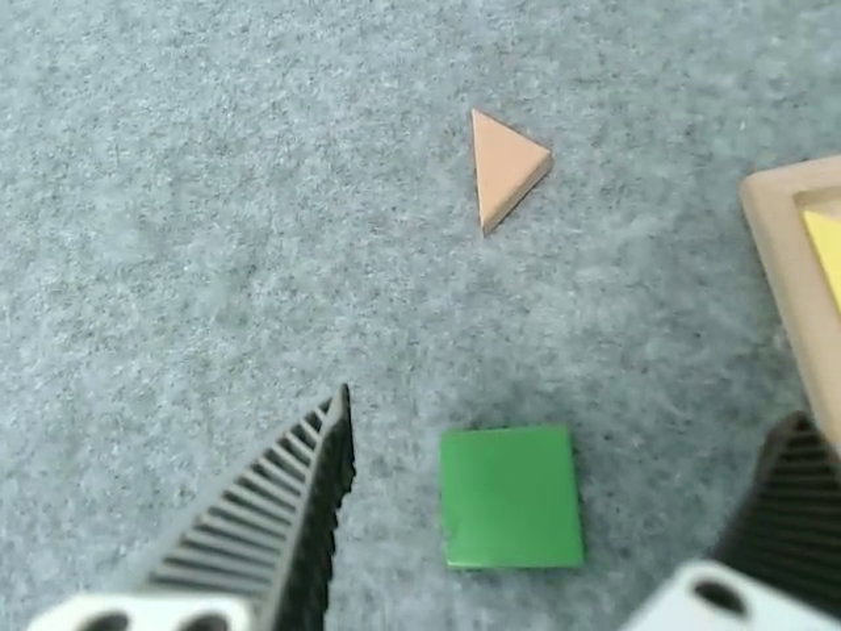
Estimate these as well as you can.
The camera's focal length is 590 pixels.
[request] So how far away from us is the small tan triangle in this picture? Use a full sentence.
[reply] The camera is separated from the small tan triangle by 0.190 m.
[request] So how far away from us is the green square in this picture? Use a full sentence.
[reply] The camera is separated from the green square by 0.154 m.
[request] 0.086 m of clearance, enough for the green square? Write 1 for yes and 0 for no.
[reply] 1
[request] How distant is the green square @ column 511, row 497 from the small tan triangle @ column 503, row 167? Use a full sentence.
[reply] The small tan triangle and the green square are 0.102 m apart.
